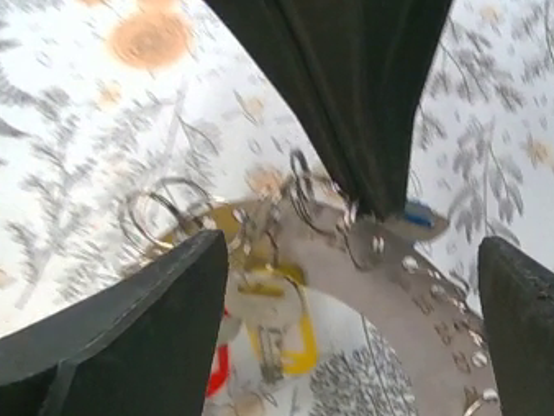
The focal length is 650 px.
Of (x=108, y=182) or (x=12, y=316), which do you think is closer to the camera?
(x=12, y=316)

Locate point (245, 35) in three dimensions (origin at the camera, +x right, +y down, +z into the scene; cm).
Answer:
(-0.7, -4.1, 15.2)

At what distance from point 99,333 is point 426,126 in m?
0.258

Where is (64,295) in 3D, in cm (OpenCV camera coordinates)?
(-9.1, 3.7, 29.3)

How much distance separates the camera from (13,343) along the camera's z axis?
8.9cm

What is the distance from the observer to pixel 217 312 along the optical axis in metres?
0.149

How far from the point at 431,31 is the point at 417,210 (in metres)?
0.055

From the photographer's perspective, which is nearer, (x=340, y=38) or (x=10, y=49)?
(x=340, y=38)

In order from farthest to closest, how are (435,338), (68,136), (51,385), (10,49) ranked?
(10,49), (68,136), (435,338), (51,385)

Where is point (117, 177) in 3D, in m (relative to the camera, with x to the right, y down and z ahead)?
(-0.076, -0.015, 0.321)

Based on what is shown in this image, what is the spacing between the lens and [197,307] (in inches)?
5.18

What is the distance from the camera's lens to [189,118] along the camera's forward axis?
1.102ft

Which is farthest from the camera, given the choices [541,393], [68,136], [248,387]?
[68,136]

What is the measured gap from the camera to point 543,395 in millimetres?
97

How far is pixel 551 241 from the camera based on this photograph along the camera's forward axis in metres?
0.285

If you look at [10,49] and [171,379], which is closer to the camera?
[171,379]

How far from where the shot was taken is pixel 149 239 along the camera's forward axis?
302 millimetres

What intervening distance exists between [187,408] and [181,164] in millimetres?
208

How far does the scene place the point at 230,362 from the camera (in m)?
0.271

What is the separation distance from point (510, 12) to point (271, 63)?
257 mm

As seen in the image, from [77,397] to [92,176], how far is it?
0.257 m

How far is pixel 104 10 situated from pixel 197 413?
11.87 inches

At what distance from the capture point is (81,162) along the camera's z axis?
32.7 centimetres
